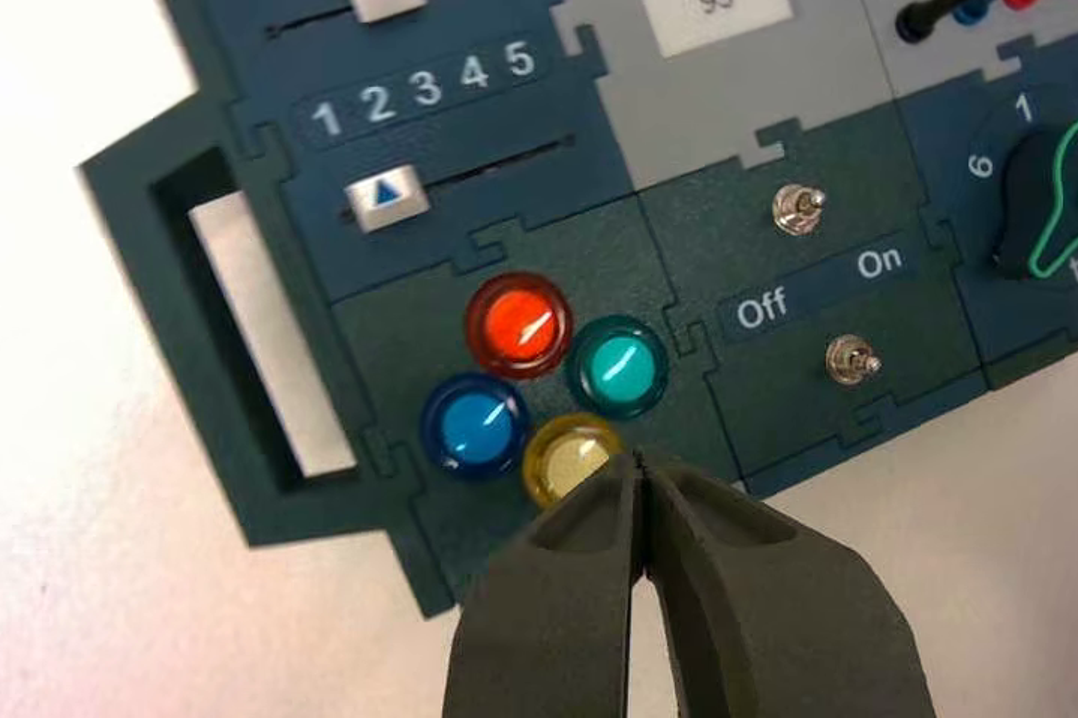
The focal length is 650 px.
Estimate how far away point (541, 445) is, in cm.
20.0
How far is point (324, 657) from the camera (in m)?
0.270
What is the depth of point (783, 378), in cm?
21.7
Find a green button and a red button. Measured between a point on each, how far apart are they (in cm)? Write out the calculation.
Green button: pixel (621, 366), depth ≈ 19.7 cm
Red button: pixel (519, 312), depth ≈ 19.1 cm
Difference in the image plane ≈ 3.4 cm
Depth difference = 19.7 − 19.1 = 0.6 cm
Total distance = √(difference in the image plane² + depth difference²) = √(3.4² + 0.6²) = 3.5 cm
